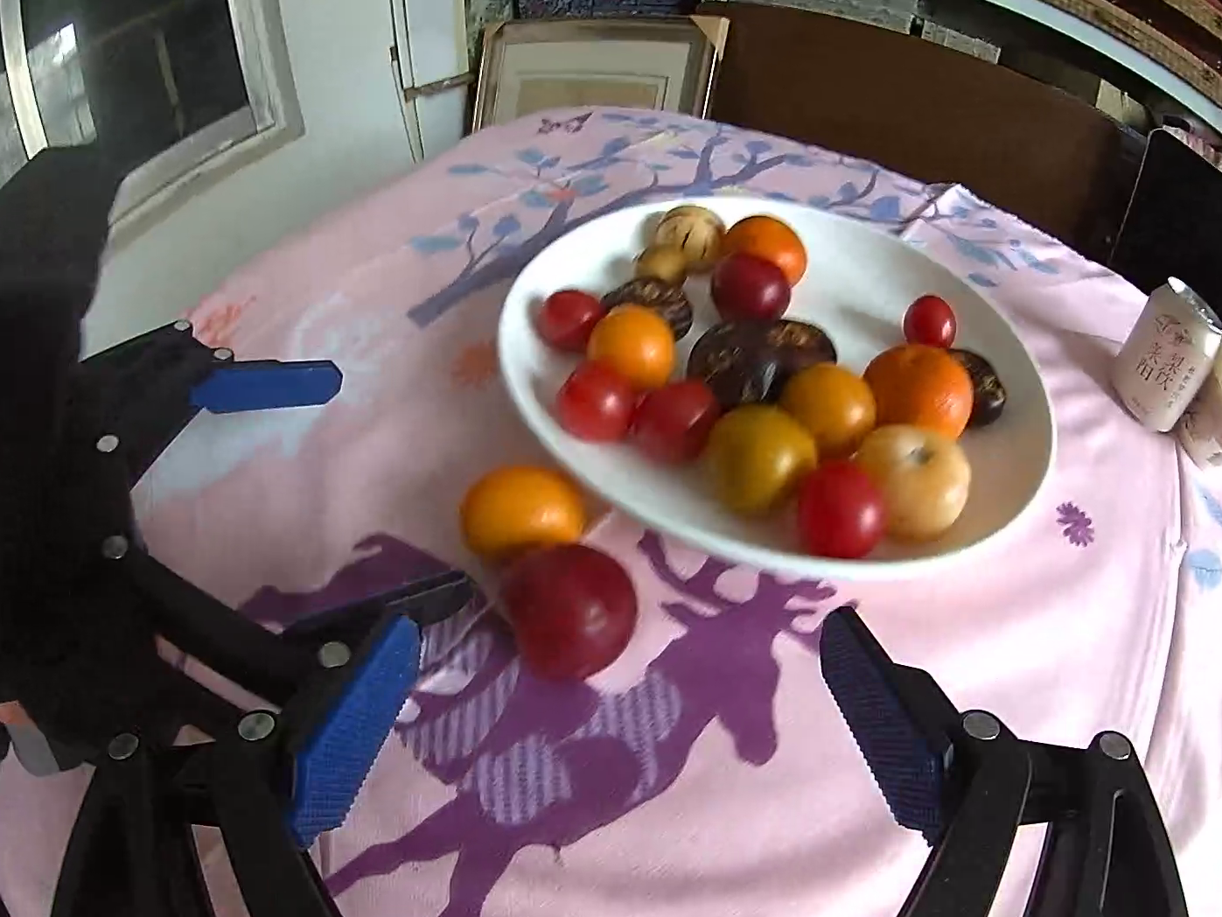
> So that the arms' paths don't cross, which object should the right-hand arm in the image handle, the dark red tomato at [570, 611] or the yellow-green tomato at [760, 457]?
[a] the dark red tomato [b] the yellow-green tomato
b
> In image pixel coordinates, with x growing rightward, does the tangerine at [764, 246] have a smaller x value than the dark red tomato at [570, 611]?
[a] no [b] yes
a
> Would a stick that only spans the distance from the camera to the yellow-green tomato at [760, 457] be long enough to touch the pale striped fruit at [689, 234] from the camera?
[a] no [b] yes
a
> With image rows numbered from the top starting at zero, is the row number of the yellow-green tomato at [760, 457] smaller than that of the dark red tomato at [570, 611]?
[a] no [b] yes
b
